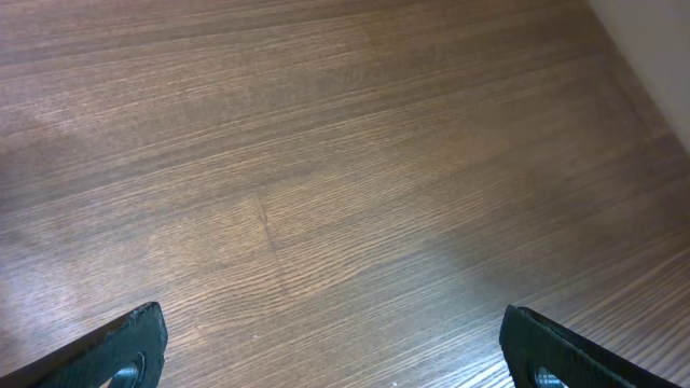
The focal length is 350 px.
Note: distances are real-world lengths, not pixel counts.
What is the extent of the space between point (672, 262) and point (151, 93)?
21.97 inches

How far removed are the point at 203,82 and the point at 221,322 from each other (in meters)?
0.22

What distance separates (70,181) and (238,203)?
5.38 inches

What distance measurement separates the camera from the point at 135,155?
0.988 ft

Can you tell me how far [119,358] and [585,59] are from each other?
54.3 centimetres

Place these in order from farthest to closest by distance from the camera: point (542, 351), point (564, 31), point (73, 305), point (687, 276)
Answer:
point (564, 31)
point (687, 276)
point (73, 305)
point (542, 351)

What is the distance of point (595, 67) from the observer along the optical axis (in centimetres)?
43.3

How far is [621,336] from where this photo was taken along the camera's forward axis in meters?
0.34

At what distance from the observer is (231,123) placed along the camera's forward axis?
0.33m

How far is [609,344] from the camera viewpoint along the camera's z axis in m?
0.33

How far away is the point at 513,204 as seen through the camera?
1.170 feet

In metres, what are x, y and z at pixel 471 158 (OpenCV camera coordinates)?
(0.135, -0.035, 0.362)

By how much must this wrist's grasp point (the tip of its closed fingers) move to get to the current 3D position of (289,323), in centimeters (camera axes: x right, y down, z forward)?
(-4.3, 7.3, 19.2)

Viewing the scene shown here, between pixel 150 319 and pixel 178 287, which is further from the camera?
pixel 178 287

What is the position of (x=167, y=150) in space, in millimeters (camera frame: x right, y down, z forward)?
(-154, -38, 308)

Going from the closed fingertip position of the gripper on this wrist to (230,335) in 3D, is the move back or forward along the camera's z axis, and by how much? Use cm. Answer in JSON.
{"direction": "forward", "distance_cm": 18.1}

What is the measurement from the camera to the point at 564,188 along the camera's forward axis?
374 mm

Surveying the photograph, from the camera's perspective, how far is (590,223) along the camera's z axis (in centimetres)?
36.8

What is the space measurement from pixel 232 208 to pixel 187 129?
8.5 centimetres

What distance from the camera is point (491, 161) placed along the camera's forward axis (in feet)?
1.20

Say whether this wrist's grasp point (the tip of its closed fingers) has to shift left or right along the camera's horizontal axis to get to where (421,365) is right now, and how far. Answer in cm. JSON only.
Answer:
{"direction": "right", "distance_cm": 6.8}

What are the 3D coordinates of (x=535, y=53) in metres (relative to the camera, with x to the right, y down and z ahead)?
(0.235, -0.169, 0.421)

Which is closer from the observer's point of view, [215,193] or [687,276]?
[215,193]

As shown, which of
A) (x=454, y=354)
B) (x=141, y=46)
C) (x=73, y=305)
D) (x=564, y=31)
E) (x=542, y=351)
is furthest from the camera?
(x=564, y=31)

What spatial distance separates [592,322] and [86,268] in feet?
1.49

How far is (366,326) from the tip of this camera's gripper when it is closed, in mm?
218

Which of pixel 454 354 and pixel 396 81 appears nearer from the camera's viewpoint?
pixel 454 354
